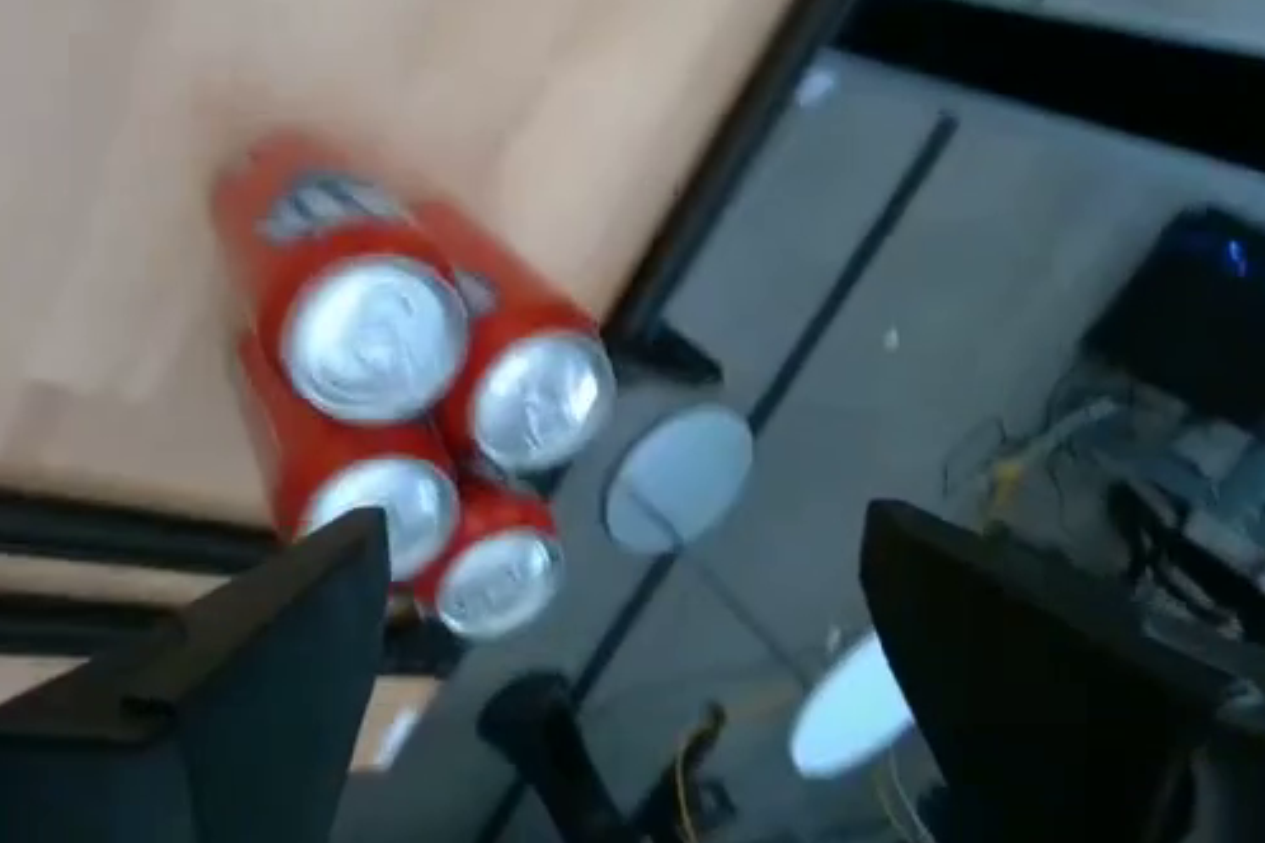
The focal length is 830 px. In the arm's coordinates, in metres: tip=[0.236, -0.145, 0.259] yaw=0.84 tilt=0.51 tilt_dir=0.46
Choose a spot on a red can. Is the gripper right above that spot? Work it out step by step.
Red can: at (349, 295)
Spot straight below the gripper: (240, 123)
Gap right in the image: about 0.006 m
Gap up in the image: about -0.028 m
Image right, in the arm's axes = (cos(yaw), sin(yaw)) = (cos(0.84), sin(0.84)) = (0.667, 0.745)
Image up, in the arm's axes = (-sin(yaw), cos(yaw)) = (-0.745, 0.667)
Move = gap right * image right + gap up * image up = 0.006 * (0.667, 0.745) + (-0.028) * (-0.745, 0.667) = (0.025, -0.014) m
Target = tip + move = (0.236, -0.145) + (0.025, -0.014) = (0.261, -0.159) m
Distance to move = sqrt(0.025^2 + (-0.014)^2) = 0.029 m
Lined up (within 0.02 m)? 0.029 >= 0.02, so no
